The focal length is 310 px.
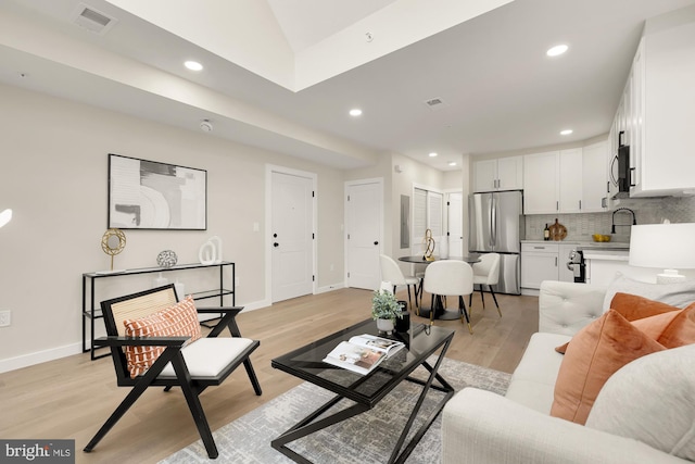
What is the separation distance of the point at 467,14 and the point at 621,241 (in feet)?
14.3

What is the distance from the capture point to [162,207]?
347cm

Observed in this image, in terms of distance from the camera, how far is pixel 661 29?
211 cm

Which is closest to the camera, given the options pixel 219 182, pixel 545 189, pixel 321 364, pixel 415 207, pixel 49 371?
pixel 321 364

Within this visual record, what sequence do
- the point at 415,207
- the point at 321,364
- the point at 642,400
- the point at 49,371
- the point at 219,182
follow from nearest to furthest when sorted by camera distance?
1. the point at 642,400
2. the point at 321,364
3. the point at 49,371
4. the point at 219,182
5. the point at 415,207

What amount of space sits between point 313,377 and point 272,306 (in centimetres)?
327

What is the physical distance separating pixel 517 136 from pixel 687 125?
2719 millimetres

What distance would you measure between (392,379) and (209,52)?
267cm

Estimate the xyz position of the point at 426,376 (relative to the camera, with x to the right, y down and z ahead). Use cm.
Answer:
(58, 107, 233)

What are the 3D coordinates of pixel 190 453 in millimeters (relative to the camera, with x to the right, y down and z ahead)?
(-777, 1097, 1558)

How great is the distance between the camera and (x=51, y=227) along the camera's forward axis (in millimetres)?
2754

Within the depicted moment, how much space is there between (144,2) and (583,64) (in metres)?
3.42

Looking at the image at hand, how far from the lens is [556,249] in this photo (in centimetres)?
491

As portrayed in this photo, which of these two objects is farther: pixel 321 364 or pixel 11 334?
pixel 11 334

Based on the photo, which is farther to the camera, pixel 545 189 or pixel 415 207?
pixel 415 207

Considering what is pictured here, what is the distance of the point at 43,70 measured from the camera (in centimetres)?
235

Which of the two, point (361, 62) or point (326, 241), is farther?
point (326, 241)

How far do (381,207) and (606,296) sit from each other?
396 centimetres

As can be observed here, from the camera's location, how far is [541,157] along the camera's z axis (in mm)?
5230

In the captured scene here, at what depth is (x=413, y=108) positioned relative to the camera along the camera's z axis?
363cm

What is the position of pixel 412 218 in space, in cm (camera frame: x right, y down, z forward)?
(124, -25, 604)

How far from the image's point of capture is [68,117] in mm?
2846

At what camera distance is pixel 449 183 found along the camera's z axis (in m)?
7.37
